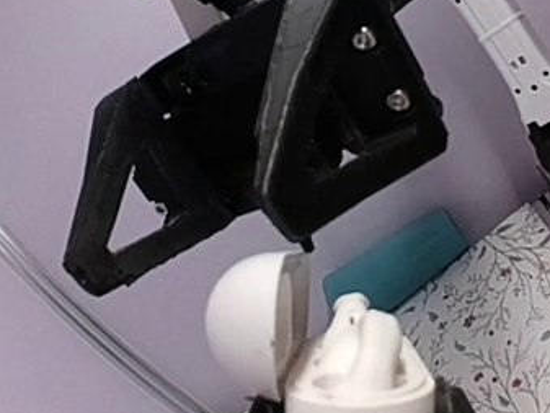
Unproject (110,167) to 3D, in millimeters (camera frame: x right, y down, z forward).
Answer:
(-53, -11, 173)

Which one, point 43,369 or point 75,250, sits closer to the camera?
point 75,250

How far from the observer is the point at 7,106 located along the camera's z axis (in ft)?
2.699

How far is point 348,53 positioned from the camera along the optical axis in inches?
6.21

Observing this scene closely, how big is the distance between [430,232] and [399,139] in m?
0.625

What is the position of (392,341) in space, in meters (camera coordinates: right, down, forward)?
(0.017, 0.021, 0.081)

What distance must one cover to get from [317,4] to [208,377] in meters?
0.909

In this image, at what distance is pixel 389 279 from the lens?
772 millimetres

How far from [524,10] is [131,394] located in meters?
0.883

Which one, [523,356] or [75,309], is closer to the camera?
[523,356]

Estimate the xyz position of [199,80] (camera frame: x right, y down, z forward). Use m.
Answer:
(-0.028, -0.045, 0.196)

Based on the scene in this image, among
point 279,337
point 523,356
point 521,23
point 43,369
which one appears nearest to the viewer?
point 279,337

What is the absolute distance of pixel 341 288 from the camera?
2.622 ft

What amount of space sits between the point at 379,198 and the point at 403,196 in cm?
3.6

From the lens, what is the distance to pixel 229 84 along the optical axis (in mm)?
192

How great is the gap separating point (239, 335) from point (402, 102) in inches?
3.93

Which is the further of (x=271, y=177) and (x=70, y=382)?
(x=70, y=382)

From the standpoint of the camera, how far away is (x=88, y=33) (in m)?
0.760

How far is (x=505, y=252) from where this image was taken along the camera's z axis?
2.217ft

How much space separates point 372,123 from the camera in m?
0.166

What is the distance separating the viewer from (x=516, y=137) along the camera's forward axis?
0.738 meters

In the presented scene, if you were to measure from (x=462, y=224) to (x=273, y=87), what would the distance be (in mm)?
718

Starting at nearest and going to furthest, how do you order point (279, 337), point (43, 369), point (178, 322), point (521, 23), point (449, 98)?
1. point (279, 337)
2. point (521, 23)
3. point (449, 98)
4. point (43, 369)
5. point (178, 322)
